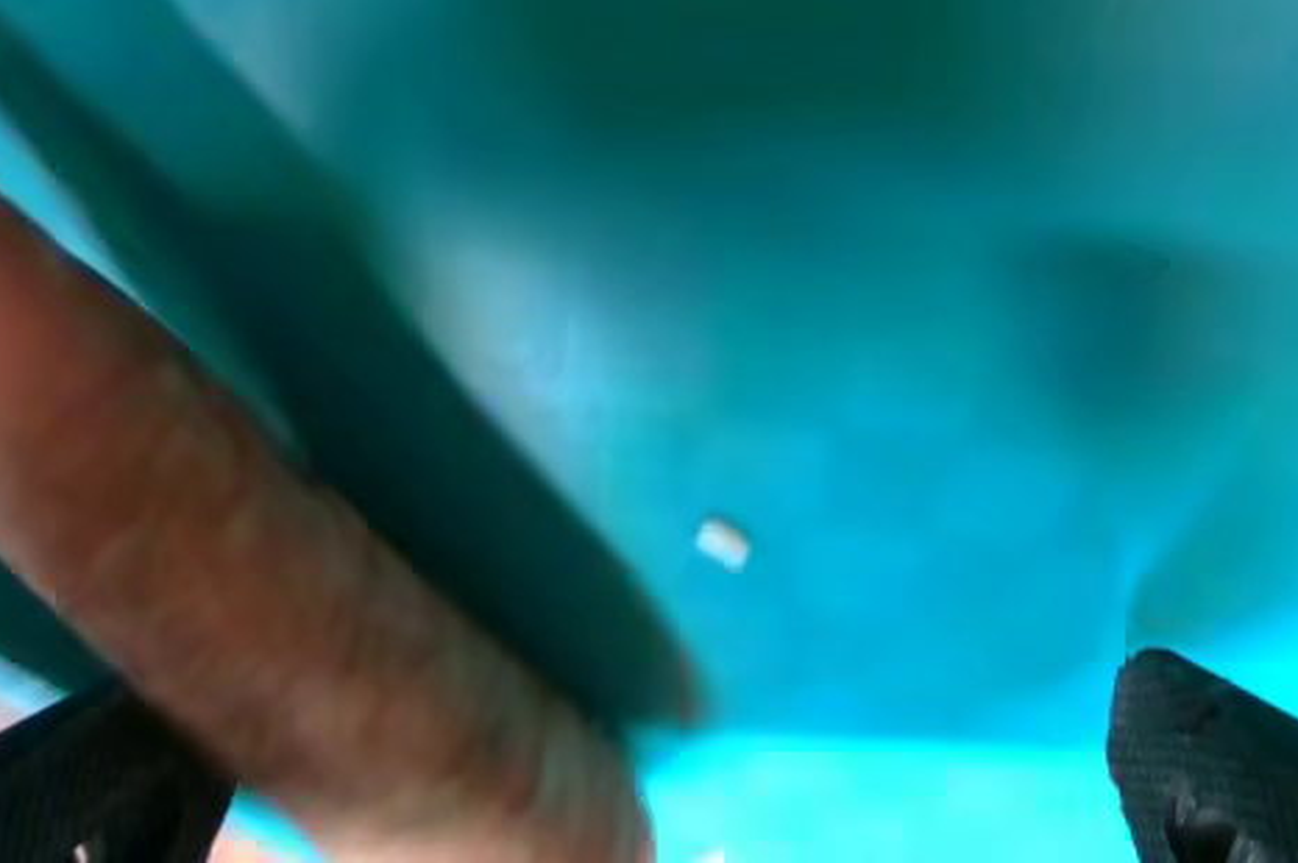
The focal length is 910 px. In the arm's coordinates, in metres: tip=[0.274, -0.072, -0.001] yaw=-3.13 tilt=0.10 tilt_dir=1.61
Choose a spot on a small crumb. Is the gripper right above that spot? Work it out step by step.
Small crumb: at (725, 544)
Where the gripper would land: (674, 627)
Error right in the image ≈ 0.005 m
Error up in the image ≈ 0.014 m
Image right, in the arm's axes = (cos(yaw), sin(yaw)) = (cos(-3.13), sin(-3.13)) = (-1.000, -0.012)
Image up, in the arm's axes = (-sin(yaw), cos(yaw)) = (0.012, -1.000)
Move = error right · image right + error up · image up = 0.005 · (-1.000, -0.012) + 0.014 · (0.012, -1.000) = (-0.005, -0.014) m
New position = tip + move = (0.274, -0.072) + (-0.005, -0.014) = (0.269, -0.086) m
Distance to move = √((-0.005)² + (-0.014)²) = 0.015 m
Lined up (within 0.02 m)? 0.015 < 0.02, so yes
